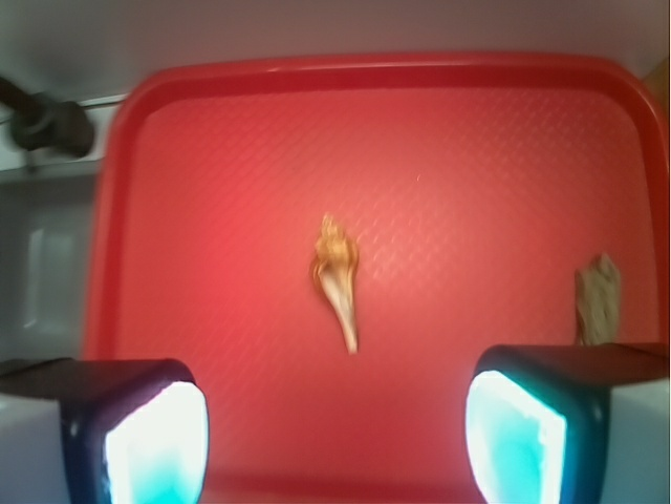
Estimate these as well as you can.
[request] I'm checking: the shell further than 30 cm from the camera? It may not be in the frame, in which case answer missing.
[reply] No.
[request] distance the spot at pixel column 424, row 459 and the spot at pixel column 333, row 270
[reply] 13.8 cm.
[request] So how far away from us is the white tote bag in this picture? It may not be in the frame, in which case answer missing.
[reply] missing
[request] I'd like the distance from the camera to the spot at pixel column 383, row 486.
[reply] 22.0 cm.
